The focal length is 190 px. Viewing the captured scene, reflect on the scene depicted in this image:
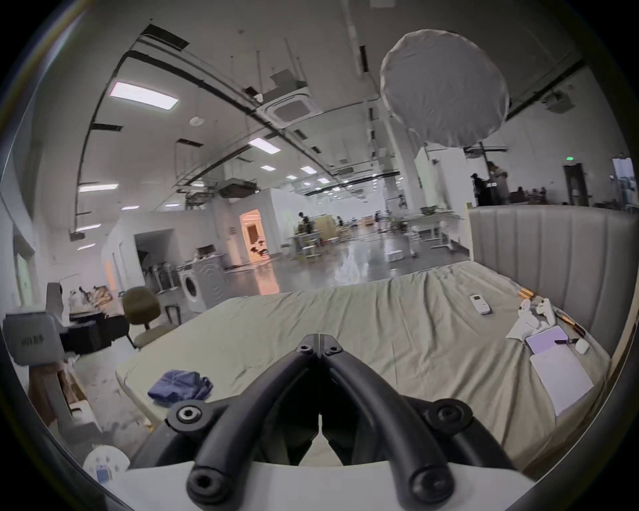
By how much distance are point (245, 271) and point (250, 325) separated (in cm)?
586.2

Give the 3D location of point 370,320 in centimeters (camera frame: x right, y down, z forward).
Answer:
(20.9, 26.7, 72.6)

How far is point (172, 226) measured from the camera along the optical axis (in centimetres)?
599.4

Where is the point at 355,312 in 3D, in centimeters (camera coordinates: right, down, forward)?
(16.6, 26.0, 83.4)

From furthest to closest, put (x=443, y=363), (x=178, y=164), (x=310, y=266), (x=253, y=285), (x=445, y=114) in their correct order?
(x=178, y=164) → (x=310, y=266) → (x=253, y=285) → (x=445, y=114) → (x=443, y=363)

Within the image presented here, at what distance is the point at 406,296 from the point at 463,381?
57.0 centimetres

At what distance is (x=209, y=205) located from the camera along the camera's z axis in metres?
7.747

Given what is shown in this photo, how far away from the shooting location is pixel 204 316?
3.831ft

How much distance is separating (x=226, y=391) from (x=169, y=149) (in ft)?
26.723

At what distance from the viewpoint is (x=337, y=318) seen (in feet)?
2.678

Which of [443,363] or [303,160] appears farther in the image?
[303,160]

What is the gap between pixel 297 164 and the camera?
25.535ft

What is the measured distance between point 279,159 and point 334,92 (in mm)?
3722

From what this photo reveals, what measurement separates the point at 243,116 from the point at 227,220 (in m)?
4.508

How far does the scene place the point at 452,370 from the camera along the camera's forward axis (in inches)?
13.73

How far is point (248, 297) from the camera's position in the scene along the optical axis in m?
1.448

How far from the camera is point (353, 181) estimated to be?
7.663 metres

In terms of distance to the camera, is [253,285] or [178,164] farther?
[178,164]

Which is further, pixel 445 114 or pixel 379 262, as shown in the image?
pixel 379 262

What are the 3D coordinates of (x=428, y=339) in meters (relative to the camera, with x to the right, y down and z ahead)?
(0.350, 0.269, 0.504)

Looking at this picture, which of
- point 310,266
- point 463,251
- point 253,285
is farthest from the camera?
point 310,266

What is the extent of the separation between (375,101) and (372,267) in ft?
19.455

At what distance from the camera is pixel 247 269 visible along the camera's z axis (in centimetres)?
647.1
